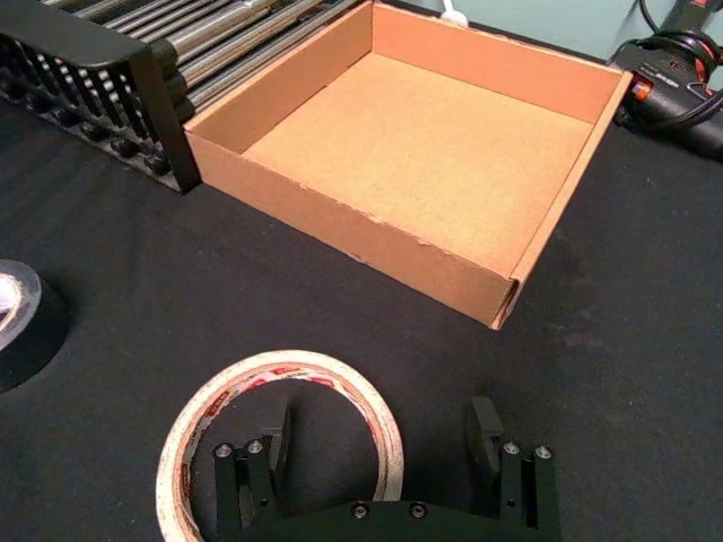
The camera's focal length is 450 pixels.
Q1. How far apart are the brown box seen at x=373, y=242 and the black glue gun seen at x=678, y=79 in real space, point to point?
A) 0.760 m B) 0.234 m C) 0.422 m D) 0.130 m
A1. B

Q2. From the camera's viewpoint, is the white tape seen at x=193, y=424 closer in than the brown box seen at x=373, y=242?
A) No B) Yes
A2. B

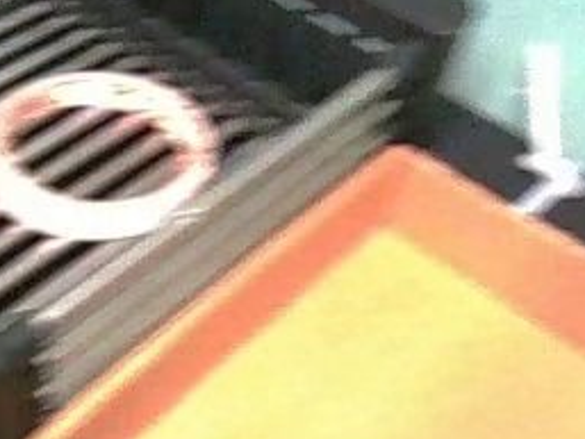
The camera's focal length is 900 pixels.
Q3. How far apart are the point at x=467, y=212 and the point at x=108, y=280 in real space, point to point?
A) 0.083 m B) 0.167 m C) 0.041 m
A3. B

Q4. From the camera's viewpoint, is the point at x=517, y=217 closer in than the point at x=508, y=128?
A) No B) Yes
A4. B

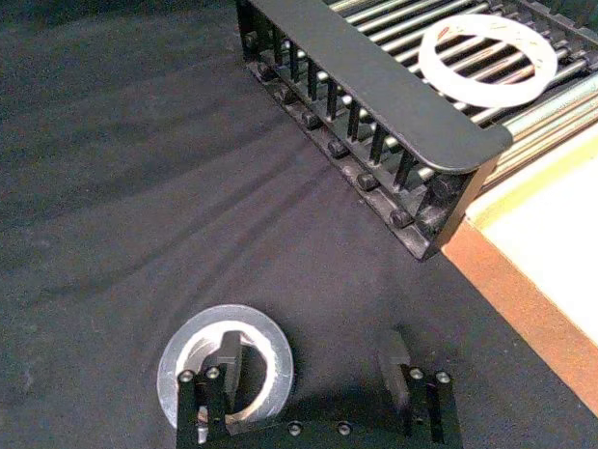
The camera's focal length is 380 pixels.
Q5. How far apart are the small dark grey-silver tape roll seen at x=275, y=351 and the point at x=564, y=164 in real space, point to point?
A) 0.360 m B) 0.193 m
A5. B

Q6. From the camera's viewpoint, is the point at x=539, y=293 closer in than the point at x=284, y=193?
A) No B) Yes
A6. B

